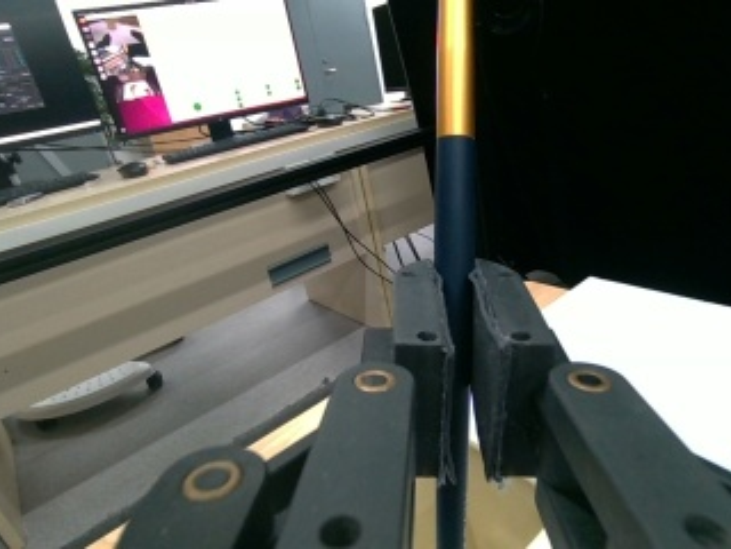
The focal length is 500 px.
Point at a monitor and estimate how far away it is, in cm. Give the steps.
Pixel: (195, 60)
Endpoints: (95, 75), (298, 63)
Span in the image = sqrt((298 - 95)**2 + (75 - 63)**2) = 203 px
True span ~ 59.0 cm
Distance from the camera = focal length * true span / span in the image = 500 * 59.0 / 203 = 145.3 cm
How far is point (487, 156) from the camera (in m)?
1.292
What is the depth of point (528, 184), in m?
1.306
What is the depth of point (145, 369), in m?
1.649
